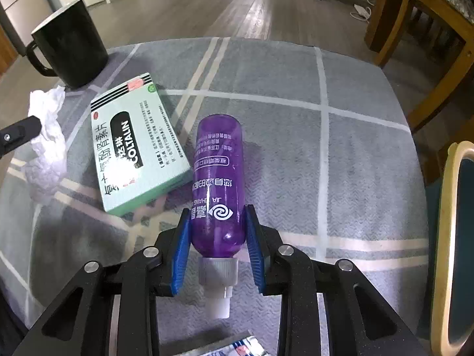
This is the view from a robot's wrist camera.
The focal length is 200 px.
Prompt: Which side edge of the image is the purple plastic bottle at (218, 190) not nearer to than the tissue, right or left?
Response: left

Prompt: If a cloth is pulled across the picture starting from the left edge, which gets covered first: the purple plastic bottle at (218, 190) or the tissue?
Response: the tissue

